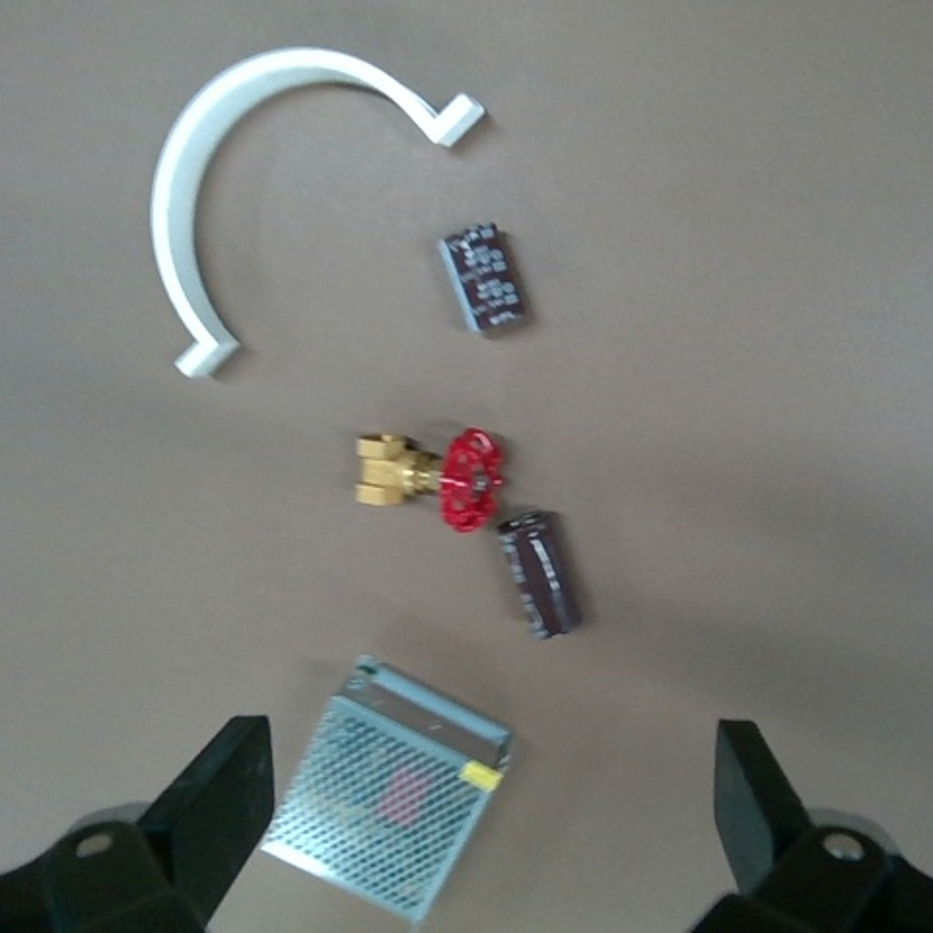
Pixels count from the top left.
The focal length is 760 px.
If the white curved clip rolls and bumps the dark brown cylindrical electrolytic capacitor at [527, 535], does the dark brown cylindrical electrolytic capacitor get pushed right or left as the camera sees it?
right

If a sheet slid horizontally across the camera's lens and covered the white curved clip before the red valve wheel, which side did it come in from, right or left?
left

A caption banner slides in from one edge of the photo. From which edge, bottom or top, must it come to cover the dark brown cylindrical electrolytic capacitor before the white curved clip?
bottom

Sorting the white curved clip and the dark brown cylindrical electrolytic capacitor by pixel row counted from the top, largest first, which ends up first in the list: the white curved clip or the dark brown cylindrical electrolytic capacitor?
the dark brown cylindrical electrolytic capacitor

